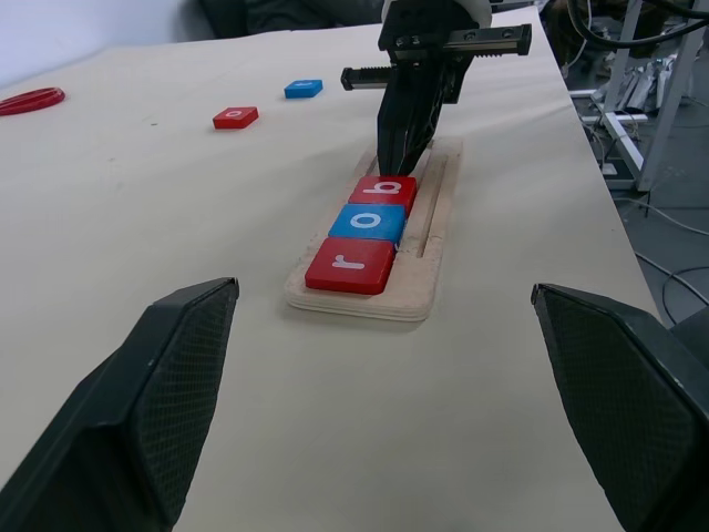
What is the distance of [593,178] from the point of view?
0.24 meters

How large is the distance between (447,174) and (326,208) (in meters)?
0.07

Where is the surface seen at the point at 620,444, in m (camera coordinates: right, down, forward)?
(0.044, 0.029, 0.070)

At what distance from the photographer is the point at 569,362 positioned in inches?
3.41

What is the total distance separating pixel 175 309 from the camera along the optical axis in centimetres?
7.4

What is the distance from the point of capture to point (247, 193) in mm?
268

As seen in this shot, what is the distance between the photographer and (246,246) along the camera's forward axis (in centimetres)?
22.3

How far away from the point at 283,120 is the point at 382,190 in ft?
0.59

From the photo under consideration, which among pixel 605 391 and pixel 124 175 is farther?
pixel 124 175

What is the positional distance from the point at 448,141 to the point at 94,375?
0.26m

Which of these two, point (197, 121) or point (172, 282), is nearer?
point (172, 282)

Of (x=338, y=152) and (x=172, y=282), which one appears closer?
(x=172, y=282)

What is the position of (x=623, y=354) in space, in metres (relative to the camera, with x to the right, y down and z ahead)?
(0.044, 0.014, 0.070)

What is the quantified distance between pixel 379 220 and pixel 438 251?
32 millimetres

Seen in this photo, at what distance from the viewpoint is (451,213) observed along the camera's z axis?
22.5 centimetres

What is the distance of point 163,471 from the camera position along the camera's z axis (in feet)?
0.21

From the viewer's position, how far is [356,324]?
17.2 centimetres

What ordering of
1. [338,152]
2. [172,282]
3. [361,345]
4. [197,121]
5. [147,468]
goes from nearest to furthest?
1. [147,468]
2. [361,345]
3. [172,282]
4. [338,152]
5. [197,121]

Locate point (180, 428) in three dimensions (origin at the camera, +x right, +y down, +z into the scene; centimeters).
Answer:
(-2.7, 2.6, 6.9)

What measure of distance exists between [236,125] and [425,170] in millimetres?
187

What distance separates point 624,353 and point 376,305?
0.345ft

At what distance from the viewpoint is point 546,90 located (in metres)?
0.35

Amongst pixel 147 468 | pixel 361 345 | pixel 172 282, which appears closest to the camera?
pixel 147 468
